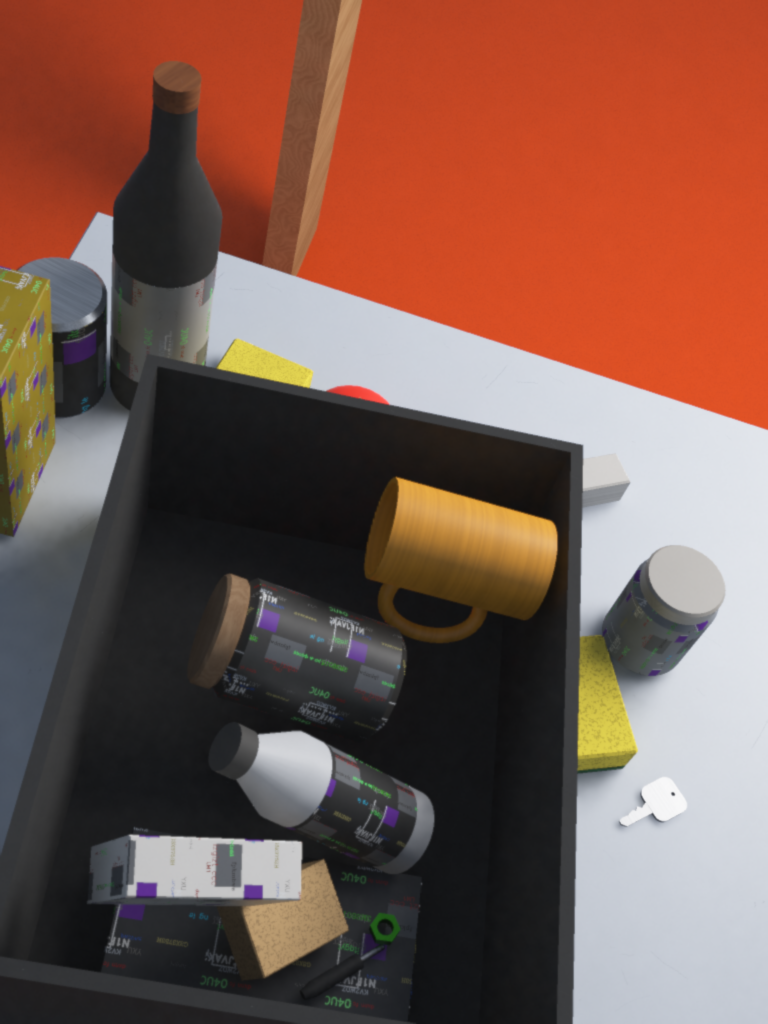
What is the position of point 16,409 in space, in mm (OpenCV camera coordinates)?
(-245, -68, 842)

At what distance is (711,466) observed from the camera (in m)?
1.103

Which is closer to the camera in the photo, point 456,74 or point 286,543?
point 286,543

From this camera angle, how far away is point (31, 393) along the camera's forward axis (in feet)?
2.855

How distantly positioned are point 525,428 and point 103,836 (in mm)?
494

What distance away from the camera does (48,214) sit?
242.0 centimetres

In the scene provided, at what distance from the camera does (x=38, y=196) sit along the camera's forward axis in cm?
244.1

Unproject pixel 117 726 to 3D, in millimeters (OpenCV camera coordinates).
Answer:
(-182, 146, 861)

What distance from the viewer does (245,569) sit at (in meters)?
0.950

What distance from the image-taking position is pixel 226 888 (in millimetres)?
637

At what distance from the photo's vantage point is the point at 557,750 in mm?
741

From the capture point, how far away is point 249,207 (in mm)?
2536

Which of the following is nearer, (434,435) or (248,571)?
(434,435)

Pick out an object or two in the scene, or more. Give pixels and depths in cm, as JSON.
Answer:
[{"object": "nut", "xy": [390, 922], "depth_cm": 76.9}, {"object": "jar", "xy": [298, 658], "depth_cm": 77.0}]

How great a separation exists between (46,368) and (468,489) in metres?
0.312

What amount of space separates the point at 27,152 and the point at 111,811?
1978 mm

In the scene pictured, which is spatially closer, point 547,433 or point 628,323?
point 547,433

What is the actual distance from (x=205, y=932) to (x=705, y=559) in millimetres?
438
